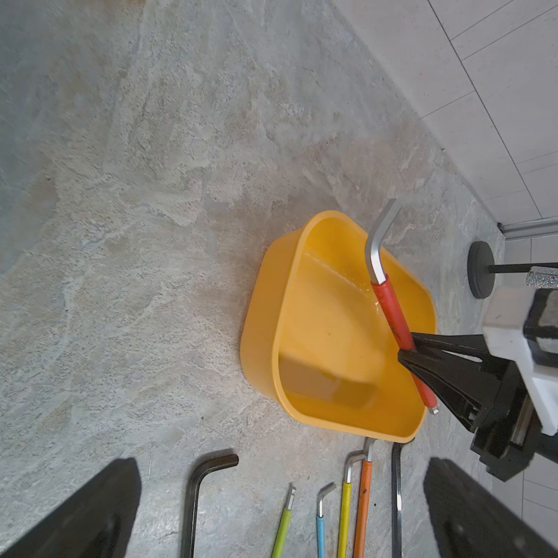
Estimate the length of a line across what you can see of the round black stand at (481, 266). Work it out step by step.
Real span ≈ 10.9 cm
Edge pixels: (481, 241), (481, 298)
Span in the image = 298 − 241 = 57 px
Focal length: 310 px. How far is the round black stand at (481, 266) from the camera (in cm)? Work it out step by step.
Distance from the camera = focal length × real span ÷ span in the image = 310 × 10.9 ÷ 57 = 59.3 cm
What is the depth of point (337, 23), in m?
0.37
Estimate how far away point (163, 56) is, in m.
0.23
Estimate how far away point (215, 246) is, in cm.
25.5
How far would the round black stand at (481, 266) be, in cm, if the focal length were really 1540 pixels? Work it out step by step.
Distance from the camera = focal length × real span ÷ span in the image = 1540 × 10.9 ÷ 57 = 294.5 cm
